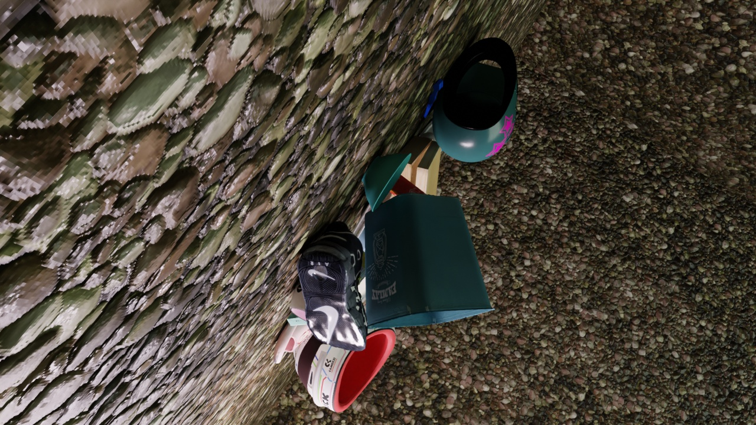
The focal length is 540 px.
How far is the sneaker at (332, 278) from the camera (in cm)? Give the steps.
Edge pixels: (338, 221), (344, 349)
Physical size parallel to the image plane ≈ 22.2 cm
Size in pixels = √((344 - 338)² + (349 - 221)²) = 128 px
Distance = focal length · physical size / size in pixels = 540 · 22.2 / 128 = 93.7 cm
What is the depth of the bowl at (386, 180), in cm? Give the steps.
Edge pixels: (411, 155), (371, 210)
Physical size parallel to the image plane ≈ 11.9 cm
Size in pixels = √((411 - 371)² + (210 - 155)²) = 68 px
Distance = focal length · physical size / size in pixels = 540 · 11.9 / 68 = 94.5 cm
